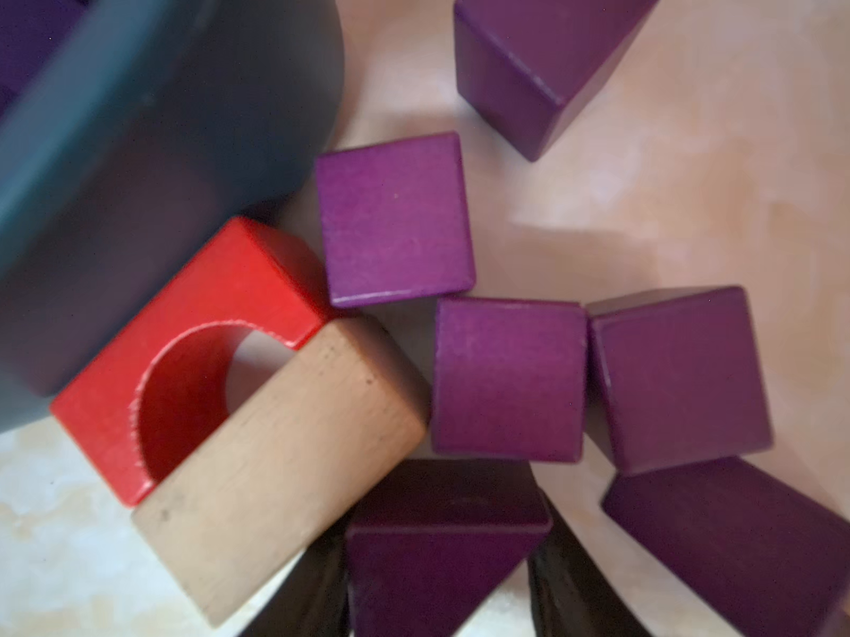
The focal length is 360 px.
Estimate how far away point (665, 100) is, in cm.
9.5
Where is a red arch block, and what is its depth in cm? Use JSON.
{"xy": [191, 352], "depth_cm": 8.2}
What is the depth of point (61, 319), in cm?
6.3
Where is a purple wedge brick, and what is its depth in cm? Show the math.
Position in the image: (444, 502)
Endpoints: (345, 549), (536, 547)
Apparent size = sqrt((536 - 345)^2 + (549 - 547)^2) = 191 px
True size: about 3.9 cm
Distance from the camera = focal length * true size / apparent size = 360 * 3.9 / 191 = 7.4 cm
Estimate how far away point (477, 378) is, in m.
0.069
